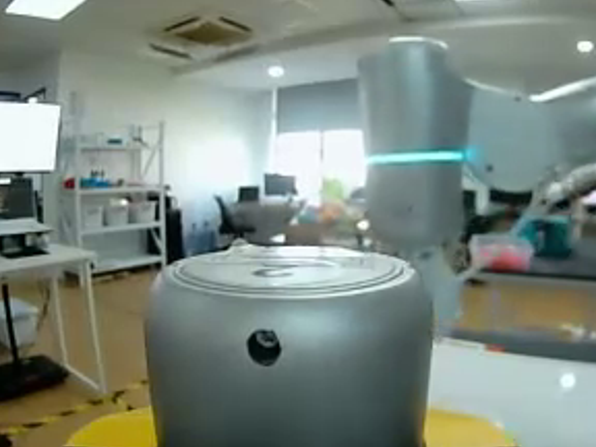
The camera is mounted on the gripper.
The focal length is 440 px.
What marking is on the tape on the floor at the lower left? Yellow and black stripes
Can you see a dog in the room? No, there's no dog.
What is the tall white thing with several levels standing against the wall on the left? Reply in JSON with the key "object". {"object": "shelving unit"}
Measure how far the spot @ (286, 396) and pixel (330, 19) are from each other. A rough figure will do. 4.4 metres
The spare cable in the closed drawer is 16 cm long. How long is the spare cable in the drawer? The spare cable is 16 cm long.
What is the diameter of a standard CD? 12 centimetres
